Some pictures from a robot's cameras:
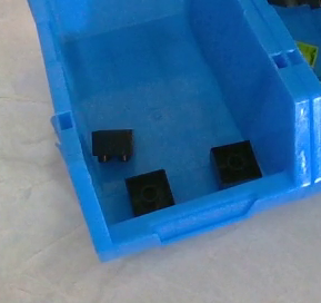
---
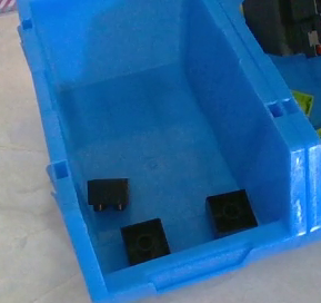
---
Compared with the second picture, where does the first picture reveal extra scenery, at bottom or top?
Bottom.
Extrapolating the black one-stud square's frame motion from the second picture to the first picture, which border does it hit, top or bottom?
Top.
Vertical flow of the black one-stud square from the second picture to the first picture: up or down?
Up.
